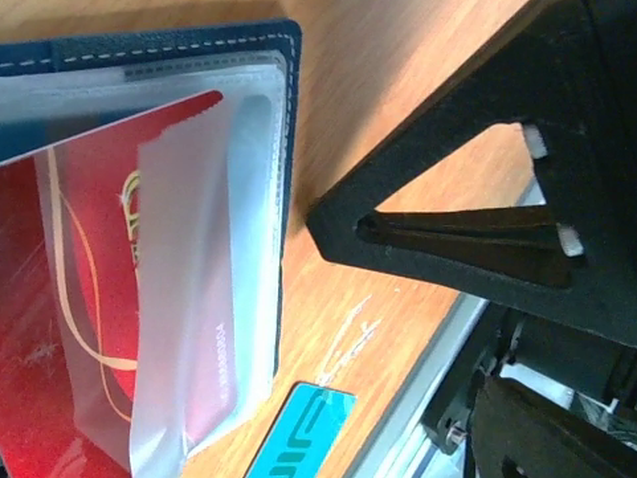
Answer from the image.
### If a second camera were placed far out along the first camera's view direction, facing back at it, which object would it see as closer, the red card @ (43, 333) or the teal card @ (288, 462)?
the teal card

### Measuring each object's horizontal distance from the right edge of the image, which is closer, the teal card @ (288, 462) or the red card @ (43, 333)?
the teal card

### Reading this image like a line of English text, which would you reach first, the teal card @ (288, 462) or the red card @ (43, 333)?
the red card

### Does `assert z(the teal card @ (288, 462)) >= z(the red card @ (43, 333))` pass, with z the distance along the camera's optical axis?
yes

